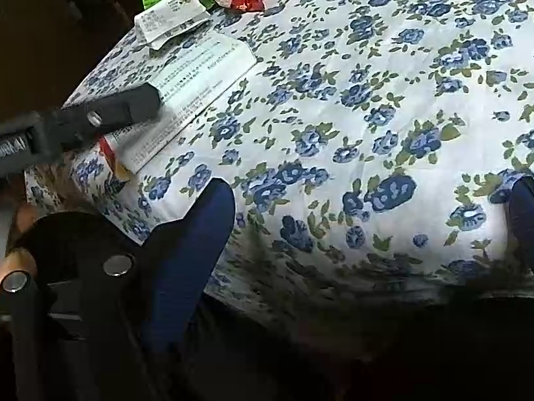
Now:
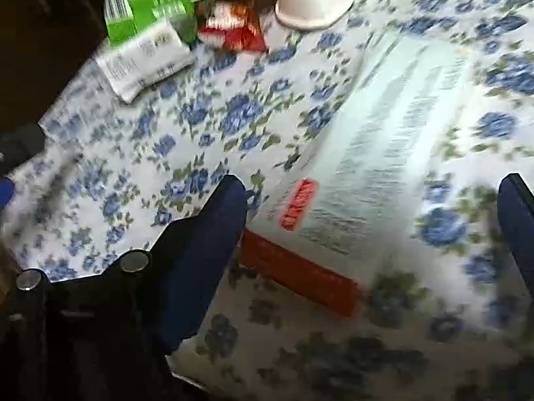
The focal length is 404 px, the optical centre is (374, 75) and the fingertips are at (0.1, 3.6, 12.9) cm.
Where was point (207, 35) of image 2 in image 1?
out of view
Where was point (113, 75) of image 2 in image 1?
[146, 27]
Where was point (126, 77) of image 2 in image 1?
[156, 30]
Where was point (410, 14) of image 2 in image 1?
out of view
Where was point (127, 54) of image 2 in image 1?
[158, 11]
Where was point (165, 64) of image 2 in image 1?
[187, 20]
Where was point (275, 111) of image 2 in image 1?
[263, 43]
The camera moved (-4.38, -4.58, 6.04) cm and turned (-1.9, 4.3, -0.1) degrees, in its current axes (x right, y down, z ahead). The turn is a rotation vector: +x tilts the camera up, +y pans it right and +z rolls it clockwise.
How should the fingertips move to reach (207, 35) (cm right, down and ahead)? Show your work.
Match in image 1: out of view, so can't triangulate
Depth by eye ~ 21.5 cm
Right of the camera ~ -9.4 cm
Down from the camera ~ -2.3 cm
Offset = (right, down, depth) - fingertips = (-9.4, -2.3, 21.5) - (0.1, 3.6, 12.9) = (-9.5, -5.9, 8.6) cm
Between the fingers? no
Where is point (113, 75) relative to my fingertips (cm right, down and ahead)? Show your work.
Match in image 1: (146, 27)
Lens distortion: too large to triangulate
Depth by eye ~ 19.8 cm
Right of the camera ~ -15.0 cm
Down from the camera ~ 0.0 cm
Offset = (right, down, depth) - fingertips = (-15.0, 0.0, 19.8) - (0.1, 3.6, 12.9) = (-15.1, -3.6, 6.9) cm
Between the fingers? no
